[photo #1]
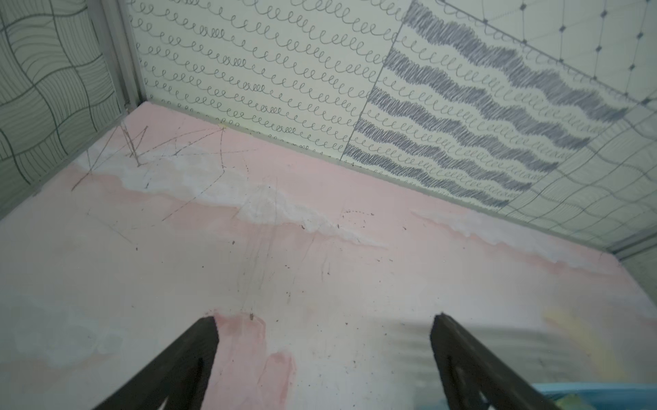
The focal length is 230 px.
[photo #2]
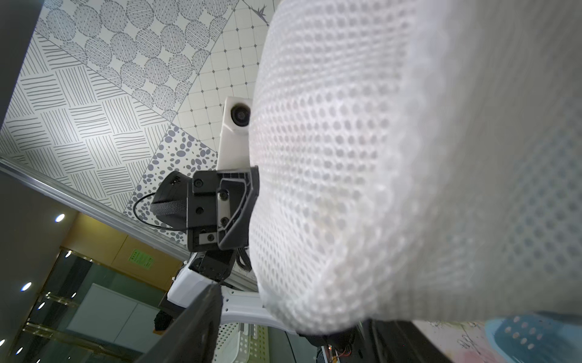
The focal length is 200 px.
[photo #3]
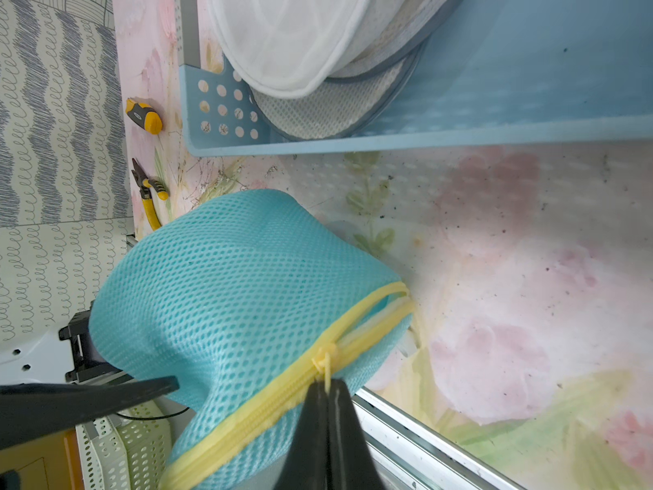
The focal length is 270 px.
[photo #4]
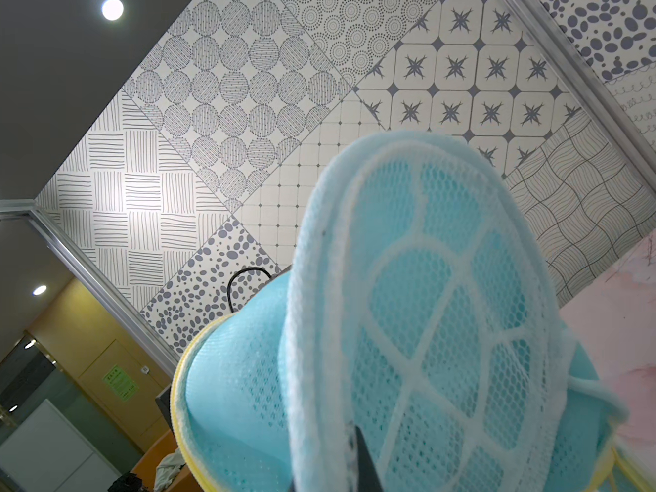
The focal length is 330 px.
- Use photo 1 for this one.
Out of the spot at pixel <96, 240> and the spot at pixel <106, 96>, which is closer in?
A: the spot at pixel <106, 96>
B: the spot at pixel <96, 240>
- B
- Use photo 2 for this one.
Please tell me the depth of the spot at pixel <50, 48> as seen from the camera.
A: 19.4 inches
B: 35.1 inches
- A
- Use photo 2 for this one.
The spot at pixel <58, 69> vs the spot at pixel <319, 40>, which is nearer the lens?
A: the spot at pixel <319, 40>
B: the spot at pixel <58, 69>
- A
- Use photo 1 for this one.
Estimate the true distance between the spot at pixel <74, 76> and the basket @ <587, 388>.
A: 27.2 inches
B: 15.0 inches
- A
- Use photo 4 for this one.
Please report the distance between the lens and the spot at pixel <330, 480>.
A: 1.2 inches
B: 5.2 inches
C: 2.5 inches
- C
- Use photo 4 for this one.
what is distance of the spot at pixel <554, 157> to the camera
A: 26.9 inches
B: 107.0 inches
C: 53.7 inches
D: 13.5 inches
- A
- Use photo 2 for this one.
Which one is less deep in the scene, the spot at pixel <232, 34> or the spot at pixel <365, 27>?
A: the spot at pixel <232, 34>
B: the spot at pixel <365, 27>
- B
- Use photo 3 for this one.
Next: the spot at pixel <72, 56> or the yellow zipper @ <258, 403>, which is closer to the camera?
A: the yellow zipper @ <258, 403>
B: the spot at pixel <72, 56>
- A
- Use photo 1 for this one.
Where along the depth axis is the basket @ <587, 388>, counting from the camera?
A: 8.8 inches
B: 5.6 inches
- A
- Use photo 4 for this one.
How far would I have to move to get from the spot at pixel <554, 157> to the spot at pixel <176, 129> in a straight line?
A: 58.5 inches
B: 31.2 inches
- B
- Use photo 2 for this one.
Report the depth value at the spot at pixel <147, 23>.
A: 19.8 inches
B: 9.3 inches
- A
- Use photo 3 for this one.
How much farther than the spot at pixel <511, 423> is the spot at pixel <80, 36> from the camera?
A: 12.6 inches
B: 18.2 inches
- A
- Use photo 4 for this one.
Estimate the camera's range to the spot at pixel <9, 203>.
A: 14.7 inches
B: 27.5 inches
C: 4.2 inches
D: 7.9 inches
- B
